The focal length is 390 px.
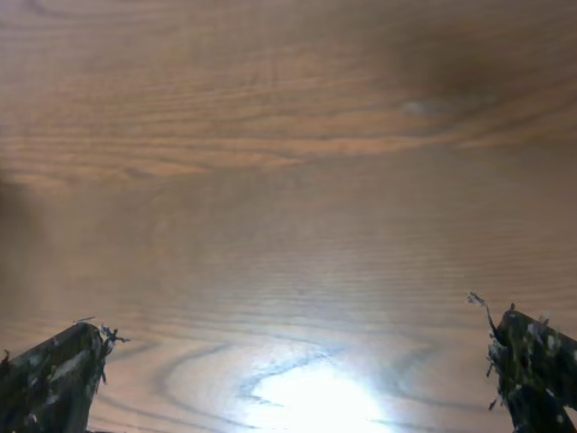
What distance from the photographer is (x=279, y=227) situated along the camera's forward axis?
15.48 inches

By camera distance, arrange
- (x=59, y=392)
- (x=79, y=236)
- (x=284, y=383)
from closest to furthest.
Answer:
(x=59, y=392)
(x=284, y=383)
(x=79, y=236)

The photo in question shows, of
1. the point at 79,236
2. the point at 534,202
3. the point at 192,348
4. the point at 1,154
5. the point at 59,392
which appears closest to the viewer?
the point at 59,392

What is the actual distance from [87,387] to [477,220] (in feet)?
1.116

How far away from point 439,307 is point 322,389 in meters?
0.132

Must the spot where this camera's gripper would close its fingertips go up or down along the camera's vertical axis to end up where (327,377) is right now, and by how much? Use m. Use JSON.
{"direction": "down", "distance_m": 0.116}

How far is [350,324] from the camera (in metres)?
0.366

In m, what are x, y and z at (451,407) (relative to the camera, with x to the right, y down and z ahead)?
(0.142, 0.166, 0.339)

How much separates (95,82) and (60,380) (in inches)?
18.56

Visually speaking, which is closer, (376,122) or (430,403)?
(430,403)

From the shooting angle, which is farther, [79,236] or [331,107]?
[79,236]

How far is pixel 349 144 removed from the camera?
1.263 ft

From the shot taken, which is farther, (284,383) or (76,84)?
(76,84)

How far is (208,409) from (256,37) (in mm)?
392

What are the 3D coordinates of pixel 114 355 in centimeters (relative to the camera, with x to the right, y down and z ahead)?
(-18.9, 15.1, 42.2)

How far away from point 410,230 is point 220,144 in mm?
214

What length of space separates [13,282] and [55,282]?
0.202 feet

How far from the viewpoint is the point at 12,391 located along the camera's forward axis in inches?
2.65

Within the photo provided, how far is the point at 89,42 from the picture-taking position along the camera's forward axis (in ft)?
1.559

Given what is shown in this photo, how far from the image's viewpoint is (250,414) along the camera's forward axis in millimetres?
380

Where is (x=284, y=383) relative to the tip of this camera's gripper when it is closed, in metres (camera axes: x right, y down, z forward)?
(-0.003, 0.126, 0.280)

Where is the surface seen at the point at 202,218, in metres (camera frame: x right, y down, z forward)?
(-0.091, 0.002, 0.414)

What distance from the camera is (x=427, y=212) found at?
14.21 inches

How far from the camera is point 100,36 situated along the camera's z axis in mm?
472

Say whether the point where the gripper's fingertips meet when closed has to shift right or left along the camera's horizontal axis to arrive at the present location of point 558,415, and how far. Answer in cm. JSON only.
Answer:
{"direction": "right", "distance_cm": 5.7}

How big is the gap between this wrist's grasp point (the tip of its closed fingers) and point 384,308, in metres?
0.285

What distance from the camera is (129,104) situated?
452 mm
